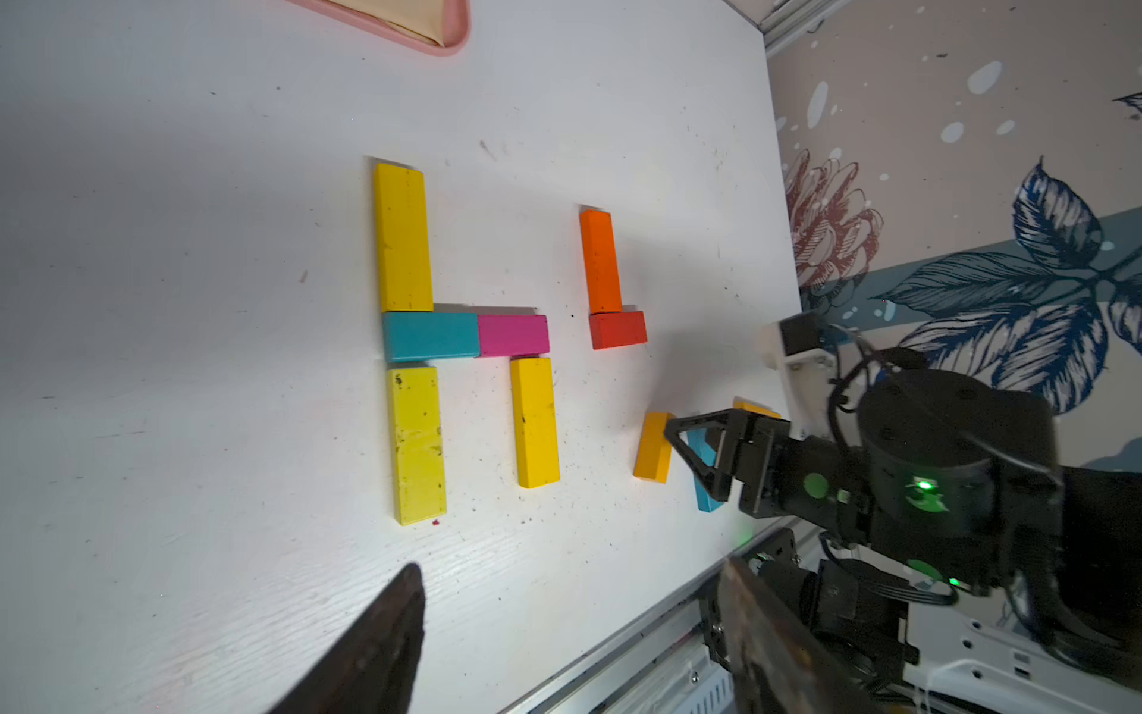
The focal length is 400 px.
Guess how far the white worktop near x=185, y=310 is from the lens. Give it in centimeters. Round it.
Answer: about 20 centimeters
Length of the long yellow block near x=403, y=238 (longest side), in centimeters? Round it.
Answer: about 9 centimeters
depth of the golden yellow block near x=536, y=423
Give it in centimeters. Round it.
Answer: about 30 centimeters
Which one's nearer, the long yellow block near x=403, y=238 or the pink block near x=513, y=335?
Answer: the long yellow block
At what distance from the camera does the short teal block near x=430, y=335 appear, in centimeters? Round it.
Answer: about 26 centimeters
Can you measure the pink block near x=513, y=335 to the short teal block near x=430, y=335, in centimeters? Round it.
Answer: about 6 centimeters
